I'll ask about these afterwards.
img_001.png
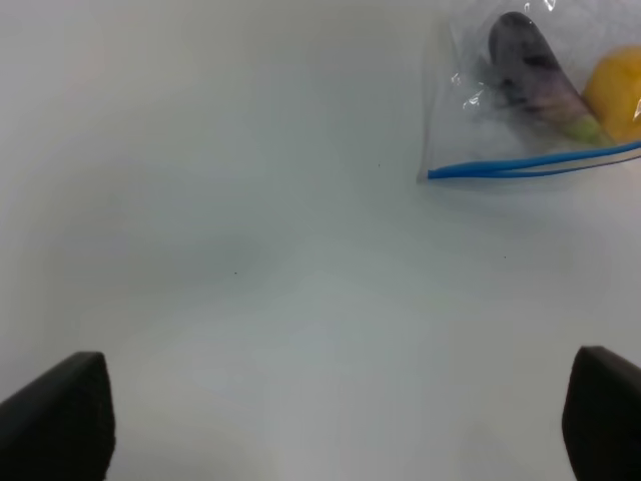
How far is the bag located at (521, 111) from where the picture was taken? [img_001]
0.524 metres
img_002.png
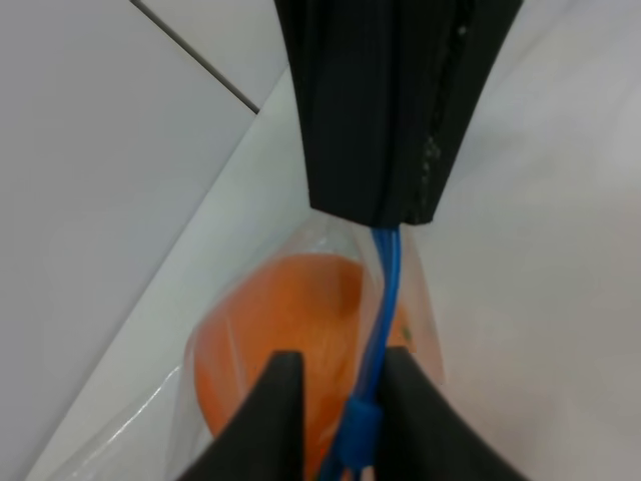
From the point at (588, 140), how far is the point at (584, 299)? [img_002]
0.074 metres
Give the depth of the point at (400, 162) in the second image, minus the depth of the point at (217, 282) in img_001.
-0.323 metres
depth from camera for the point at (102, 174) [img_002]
0.411 metres
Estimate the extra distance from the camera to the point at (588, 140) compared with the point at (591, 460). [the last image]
0.063 metres
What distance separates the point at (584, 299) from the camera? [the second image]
0.225 metres
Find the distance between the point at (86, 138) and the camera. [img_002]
0.398 metres
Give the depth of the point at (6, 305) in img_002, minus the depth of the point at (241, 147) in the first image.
-0.118 metres
